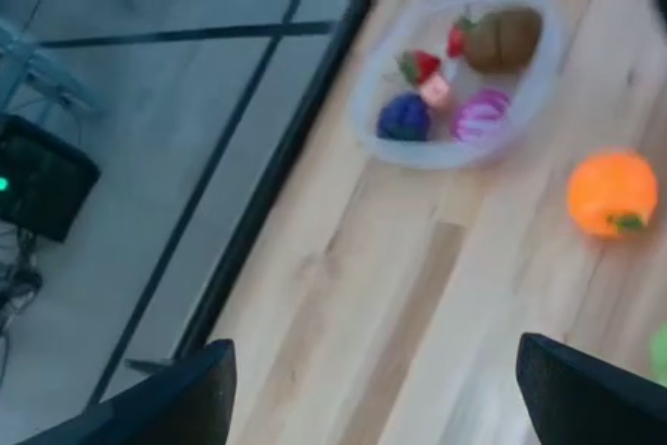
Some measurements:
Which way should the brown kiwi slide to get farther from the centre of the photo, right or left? Right
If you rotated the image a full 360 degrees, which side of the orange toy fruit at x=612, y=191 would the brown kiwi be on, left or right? Left
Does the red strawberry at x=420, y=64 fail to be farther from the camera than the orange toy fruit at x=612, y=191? No
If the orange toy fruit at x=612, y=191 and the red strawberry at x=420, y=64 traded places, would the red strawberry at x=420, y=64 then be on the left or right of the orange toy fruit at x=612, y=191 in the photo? Right
